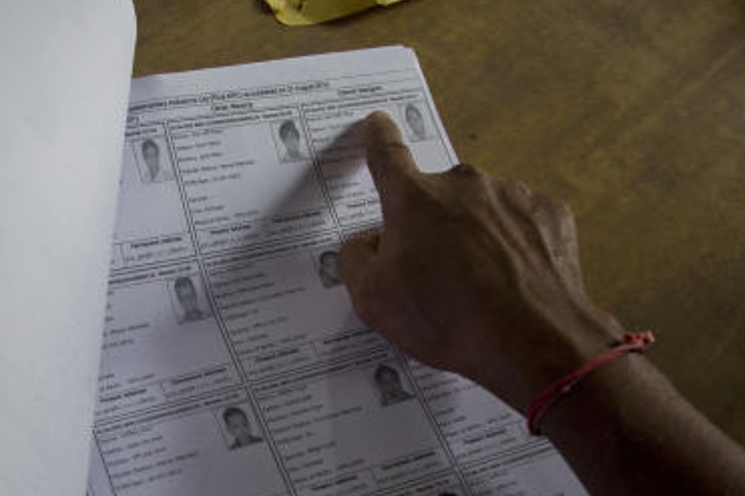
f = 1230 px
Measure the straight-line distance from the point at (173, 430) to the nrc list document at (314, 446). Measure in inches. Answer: roughly 2 inches
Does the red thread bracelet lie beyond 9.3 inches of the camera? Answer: yes
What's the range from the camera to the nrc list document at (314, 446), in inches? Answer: roughly 19 inches
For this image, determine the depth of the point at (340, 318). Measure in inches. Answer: roughly 20 inches
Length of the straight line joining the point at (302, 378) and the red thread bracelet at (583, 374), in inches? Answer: roughly 4 inches
